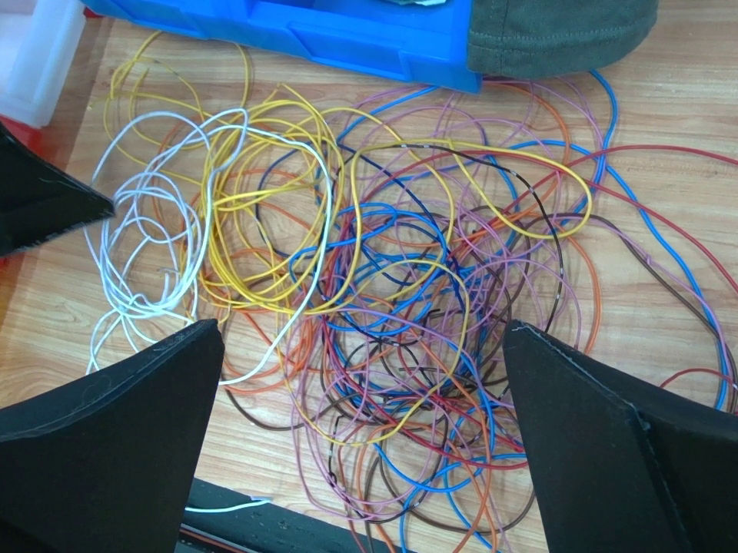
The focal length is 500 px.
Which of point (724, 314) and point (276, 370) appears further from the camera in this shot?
point (276, 370)

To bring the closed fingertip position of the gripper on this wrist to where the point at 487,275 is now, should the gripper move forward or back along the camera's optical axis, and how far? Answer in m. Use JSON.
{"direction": "forward", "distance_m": 0.130}

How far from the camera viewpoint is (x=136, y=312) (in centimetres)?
35.3

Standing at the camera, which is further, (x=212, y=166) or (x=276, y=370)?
(x=212, y=166)

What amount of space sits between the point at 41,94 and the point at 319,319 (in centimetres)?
28.1

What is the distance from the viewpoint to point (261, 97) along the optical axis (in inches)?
13.73

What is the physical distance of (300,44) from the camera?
12.00 inches

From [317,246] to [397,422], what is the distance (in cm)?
11.6

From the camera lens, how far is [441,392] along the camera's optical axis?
275 mm

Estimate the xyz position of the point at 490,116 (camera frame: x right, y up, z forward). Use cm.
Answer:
(7.3, 9.6, 29.8)

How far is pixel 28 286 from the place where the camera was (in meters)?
0.387

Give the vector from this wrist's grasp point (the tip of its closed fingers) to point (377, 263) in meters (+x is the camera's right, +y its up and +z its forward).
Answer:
(0.007, 0.024, 0.152)

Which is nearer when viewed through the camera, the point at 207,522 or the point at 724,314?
the point at 724,314

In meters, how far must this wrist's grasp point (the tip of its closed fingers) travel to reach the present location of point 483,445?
0.152

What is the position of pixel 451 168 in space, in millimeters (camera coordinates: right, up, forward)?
(50, 65, 298)

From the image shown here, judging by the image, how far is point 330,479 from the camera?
290 millimetres

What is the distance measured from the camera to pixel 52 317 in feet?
1.229

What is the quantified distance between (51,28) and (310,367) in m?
0.334

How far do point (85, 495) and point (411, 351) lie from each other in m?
0.218

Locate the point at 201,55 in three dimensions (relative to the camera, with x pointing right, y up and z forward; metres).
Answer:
(-0.127, 0.168, 0.371)

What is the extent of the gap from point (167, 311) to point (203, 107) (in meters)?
0.152

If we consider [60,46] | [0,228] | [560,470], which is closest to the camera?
[560,470]

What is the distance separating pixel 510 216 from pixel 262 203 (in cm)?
16.1

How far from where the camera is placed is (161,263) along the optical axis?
353 mm

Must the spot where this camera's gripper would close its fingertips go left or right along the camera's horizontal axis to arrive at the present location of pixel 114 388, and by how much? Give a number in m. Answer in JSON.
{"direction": "left", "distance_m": 0.045}

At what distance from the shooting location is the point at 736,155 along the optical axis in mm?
256

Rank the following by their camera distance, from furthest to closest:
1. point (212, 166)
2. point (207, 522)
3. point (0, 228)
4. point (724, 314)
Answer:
point (212, 166), point (207, 522), point (0, 228), point (724, 314)
